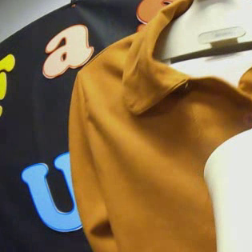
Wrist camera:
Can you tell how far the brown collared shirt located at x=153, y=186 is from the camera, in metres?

Approximately 0.266 metres.

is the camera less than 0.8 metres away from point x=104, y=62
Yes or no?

yes

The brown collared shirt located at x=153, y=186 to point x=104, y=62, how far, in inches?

7.5 inches or so.

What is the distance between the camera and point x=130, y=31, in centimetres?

It's 93.2 centimetres away.

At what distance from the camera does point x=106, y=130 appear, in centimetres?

Its depth is about 30.5 centimetres.

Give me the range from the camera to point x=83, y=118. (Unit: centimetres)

It's about 33.3 centimetres away.

